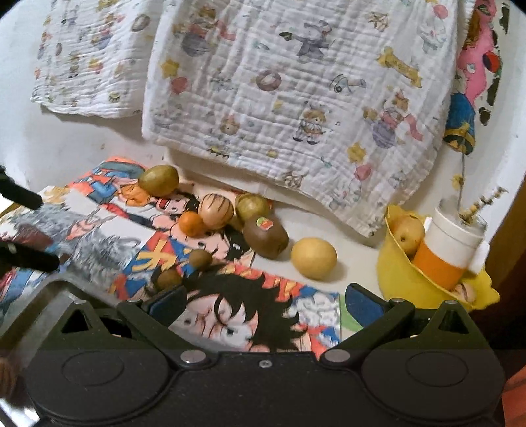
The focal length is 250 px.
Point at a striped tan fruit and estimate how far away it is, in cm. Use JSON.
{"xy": [216, 206], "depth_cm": 34.4}
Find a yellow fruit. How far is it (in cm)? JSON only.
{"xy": [408, 234], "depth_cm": 30.8}
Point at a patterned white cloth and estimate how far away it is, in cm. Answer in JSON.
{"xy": [296, 99], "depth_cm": 31.6}
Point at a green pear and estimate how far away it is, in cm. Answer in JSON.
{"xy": [158, 180], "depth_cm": 37.3}
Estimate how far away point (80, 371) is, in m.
0.039
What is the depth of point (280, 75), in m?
0.302
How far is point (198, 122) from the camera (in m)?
0.344
